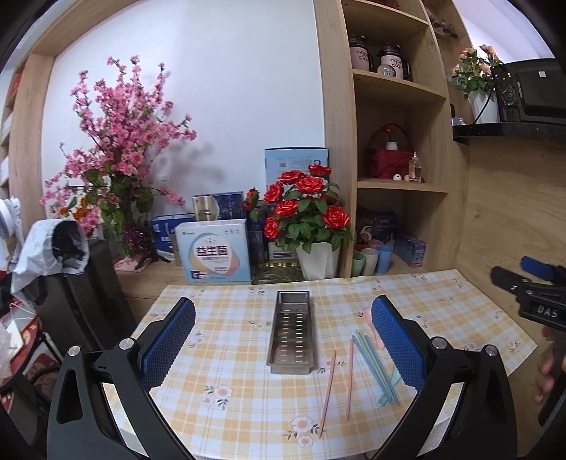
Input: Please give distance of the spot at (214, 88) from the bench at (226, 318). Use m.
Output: 0.996 m.
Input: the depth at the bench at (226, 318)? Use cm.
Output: 58.4 cm.
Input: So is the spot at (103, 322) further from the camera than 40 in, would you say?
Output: No.
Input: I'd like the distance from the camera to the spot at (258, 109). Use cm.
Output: 88.3 cm.
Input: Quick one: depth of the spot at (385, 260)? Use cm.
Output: 81.0 cm.
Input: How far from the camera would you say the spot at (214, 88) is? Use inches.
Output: 33.0 in.
